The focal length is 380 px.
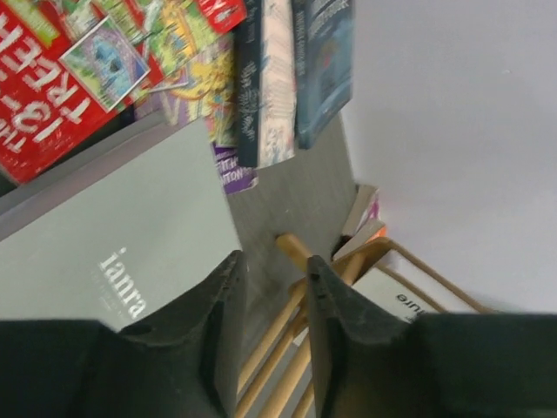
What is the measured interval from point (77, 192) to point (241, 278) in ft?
0.40

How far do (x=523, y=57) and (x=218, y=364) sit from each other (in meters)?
0.54

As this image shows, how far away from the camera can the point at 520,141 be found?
0.56 metres

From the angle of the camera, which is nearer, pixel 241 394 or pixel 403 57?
pixel 241 394

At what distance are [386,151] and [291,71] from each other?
1.152 feet

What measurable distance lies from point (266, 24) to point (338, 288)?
26.9 cm

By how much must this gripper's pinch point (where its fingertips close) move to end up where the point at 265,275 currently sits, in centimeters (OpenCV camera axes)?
(-1.7, 7.1, 36.0)

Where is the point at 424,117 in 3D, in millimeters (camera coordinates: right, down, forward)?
(231, -144, 594)

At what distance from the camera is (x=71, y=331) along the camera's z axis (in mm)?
34

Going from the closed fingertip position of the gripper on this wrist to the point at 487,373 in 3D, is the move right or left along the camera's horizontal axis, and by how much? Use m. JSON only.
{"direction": "right", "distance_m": 0.019}

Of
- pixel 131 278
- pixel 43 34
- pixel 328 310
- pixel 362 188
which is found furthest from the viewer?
pixel 362 188

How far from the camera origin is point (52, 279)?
0.650ft

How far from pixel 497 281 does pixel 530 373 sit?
99.5 centimetres

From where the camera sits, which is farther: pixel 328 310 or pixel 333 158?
pixel 333 158

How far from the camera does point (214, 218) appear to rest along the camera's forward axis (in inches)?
11.26

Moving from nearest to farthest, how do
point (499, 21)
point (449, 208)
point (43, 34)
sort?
point (43, 34) → point (499, 21) → point (449, 208)

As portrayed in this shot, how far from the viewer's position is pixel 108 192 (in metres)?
0.21

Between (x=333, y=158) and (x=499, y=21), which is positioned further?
(x=333, y=158)

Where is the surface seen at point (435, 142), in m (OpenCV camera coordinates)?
(0.262, -0.111, 0.625)

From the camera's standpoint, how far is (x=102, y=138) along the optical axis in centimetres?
26.0

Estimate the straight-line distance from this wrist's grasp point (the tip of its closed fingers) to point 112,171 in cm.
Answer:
11.4

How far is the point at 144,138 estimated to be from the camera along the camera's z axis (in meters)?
0.24

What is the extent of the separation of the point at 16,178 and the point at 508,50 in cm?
52.8

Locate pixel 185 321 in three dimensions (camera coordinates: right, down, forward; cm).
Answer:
(-1.9, 2.3, 7.5)

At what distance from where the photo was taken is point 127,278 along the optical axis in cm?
23.9

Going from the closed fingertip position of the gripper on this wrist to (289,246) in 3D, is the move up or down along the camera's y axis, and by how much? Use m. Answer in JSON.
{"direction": "down", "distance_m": 0.032}

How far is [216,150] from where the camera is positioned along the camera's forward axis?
331 millimetres
